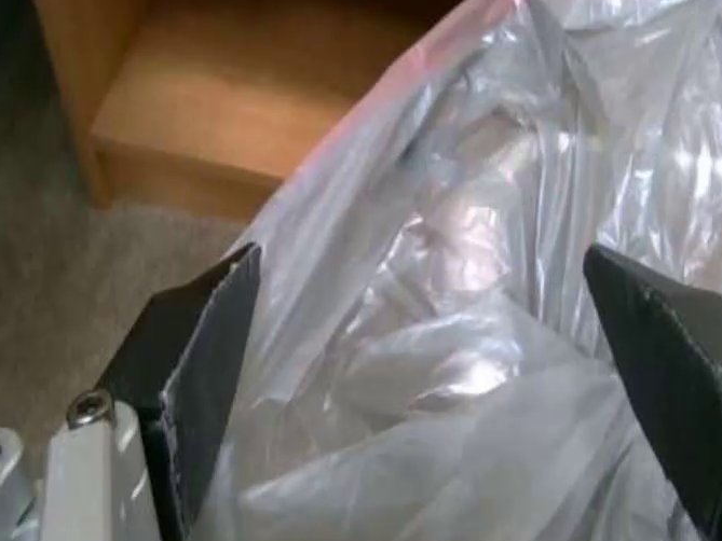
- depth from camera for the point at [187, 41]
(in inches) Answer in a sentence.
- The depth of the point at [187, 41] is 18.5 inches.
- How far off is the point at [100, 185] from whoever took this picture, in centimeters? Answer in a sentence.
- The point at [100, 185] appears at a camera distance of 44.6 centimeters.
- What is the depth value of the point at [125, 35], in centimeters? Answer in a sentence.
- Looking through the camera, the point at [125, 35] is about 45.1 centimeters away.
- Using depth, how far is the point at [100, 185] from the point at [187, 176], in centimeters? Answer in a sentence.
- The actual distance between the point at [100, 185] and the point at [187, 176] is close to 7.6 centimeters.
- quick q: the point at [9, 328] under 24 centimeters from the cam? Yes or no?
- no
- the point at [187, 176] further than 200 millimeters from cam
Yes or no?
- yes
